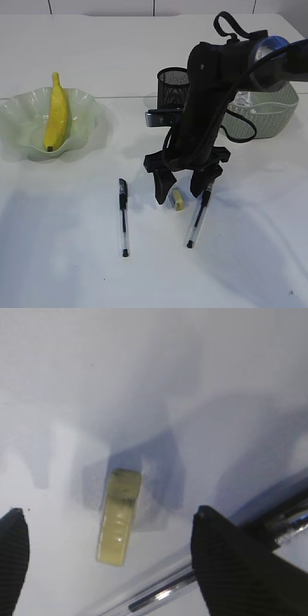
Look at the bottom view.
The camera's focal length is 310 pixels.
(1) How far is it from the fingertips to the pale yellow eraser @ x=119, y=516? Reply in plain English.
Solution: From the end effector fingertips to the pale yellow eraser @ x=119, y=516 it is 0.7 centimetres.
